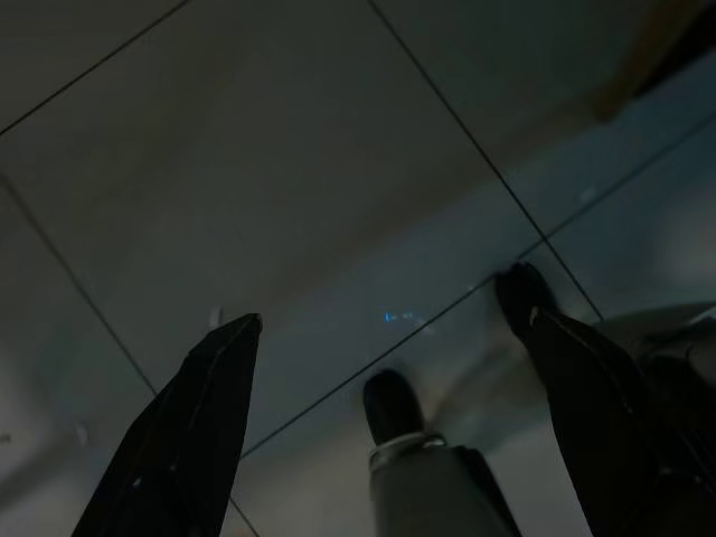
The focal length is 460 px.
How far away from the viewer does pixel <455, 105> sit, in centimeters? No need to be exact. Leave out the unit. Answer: 68
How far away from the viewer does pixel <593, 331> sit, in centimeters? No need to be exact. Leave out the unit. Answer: 9
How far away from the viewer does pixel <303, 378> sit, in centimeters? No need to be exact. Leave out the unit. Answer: 63
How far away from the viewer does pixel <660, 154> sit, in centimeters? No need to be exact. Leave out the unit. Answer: 67
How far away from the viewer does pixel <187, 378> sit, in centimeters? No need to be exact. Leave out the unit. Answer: 8
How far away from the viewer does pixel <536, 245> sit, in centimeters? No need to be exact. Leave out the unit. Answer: 65
